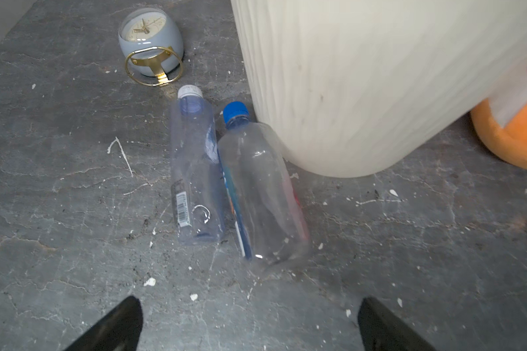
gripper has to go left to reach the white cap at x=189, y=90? Yes
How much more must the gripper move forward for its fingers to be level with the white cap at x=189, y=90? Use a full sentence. Only counting the approach direction, the white cap at x=189, y=90 is forward of the fingertip plane by 23.3cm.
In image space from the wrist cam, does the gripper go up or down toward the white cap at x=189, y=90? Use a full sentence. The gripper, to aim squarely at the white cap at x=189, y=90, must move in the image up.
